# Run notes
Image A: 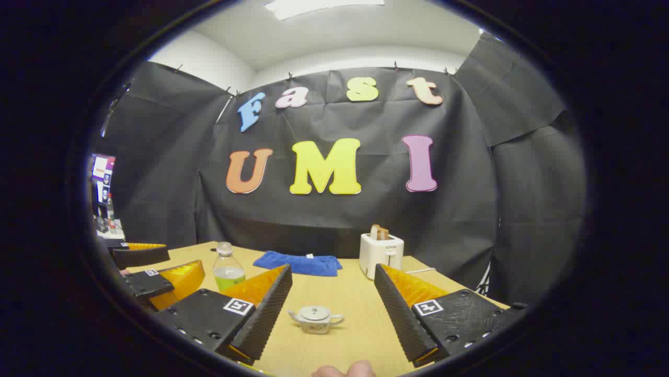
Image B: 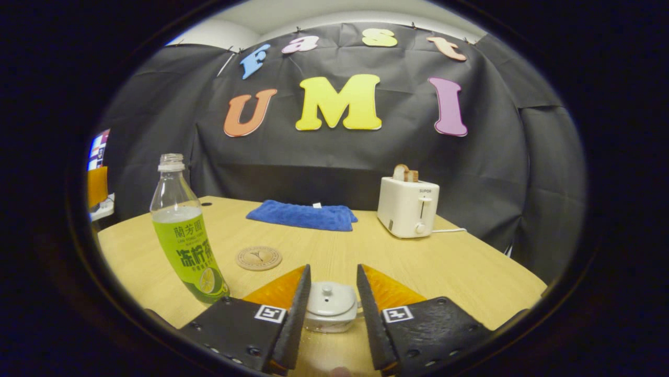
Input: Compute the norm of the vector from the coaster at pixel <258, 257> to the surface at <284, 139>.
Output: Approx. 63.8 cm
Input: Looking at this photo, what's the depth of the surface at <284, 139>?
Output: Approx. 72.9 cm
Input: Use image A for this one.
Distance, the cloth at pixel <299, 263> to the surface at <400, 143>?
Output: Approx. 80.3 cm
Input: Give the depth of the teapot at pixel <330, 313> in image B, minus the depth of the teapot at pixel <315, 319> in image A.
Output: -12.4 cm
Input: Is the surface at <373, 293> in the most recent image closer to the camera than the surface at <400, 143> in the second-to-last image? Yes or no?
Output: Yes
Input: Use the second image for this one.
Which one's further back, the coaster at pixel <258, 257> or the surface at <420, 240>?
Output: The surface at <420, 240>
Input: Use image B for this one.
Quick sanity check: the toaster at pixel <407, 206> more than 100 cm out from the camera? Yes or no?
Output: No
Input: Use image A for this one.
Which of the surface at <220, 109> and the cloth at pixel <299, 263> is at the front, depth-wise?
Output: The cloth at pixel <299, 263>
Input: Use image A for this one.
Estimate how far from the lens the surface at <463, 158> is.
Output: Approx. 67.1 cm
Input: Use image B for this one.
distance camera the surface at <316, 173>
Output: Approx. 73.2 cm
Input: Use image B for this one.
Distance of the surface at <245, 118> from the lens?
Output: Approx. 75.4 cm
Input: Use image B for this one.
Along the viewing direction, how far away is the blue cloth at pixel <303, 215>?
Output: Approx. 56.3 cm
